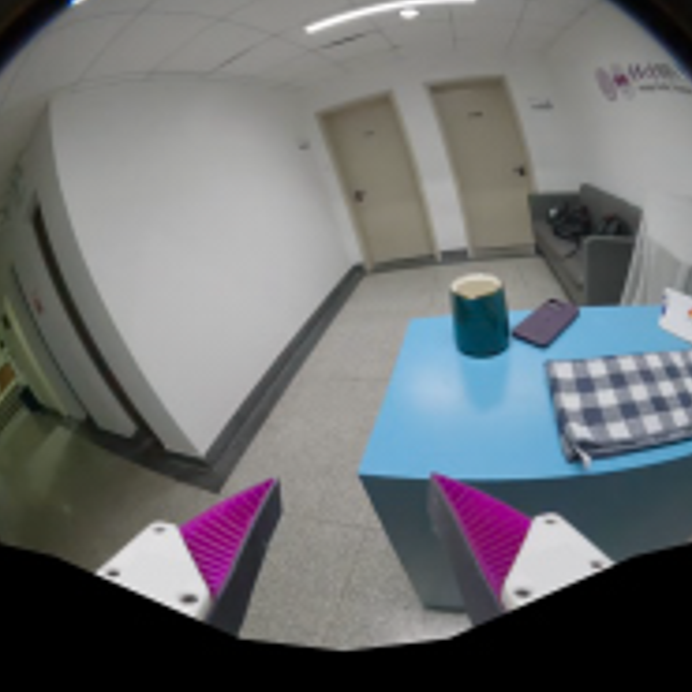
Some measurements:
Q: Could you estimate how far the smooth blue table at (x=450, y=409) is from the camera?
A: 1.5 feet
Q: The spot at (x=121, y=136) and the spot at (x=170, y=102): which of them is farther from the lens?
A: the spot at (x=170, y=102)
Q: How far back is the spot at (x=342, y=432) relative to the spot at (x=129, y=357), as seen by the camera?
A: 1.2 feet
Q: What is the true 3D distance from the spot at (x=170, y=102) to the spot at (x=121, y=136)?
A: 1.8 feet
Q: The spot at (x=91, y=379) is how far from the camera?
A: 6.1 feet
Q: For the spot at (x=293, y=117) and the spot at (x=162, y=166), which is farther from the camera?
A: the spot at (x=293, y=117)
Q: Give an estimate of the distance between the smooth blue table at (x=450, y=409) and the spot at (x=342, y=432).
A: 4.6 feet
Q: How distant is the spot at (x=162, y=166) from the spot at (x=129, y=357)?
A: 3.8 feet
